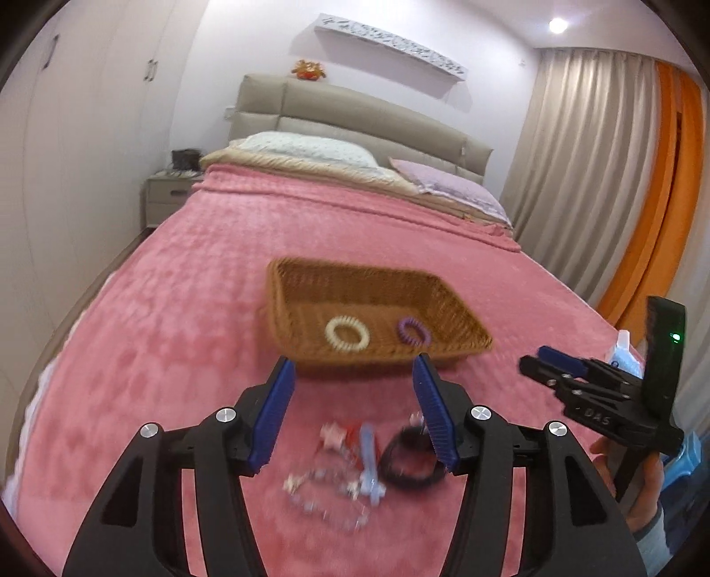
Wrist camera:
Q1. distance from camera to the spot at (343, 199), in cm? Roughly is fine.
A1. I'd estimate 103 cm.

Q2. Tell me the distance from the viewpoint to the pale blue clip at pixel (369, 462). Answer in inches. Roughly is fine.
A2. It's roughly 8 in from the lens.

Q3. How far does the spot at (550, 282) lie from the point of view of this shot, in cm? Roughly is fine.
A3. Close to 102 cm.

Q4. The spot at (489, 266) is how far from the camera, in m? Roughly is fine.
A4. 0.88 m, roughly.

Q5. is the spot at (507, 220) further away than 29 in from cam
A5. yes

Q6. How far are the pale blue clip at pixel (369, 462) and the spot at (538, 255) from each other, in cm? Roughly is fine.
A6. Around 223 cm, point to point.

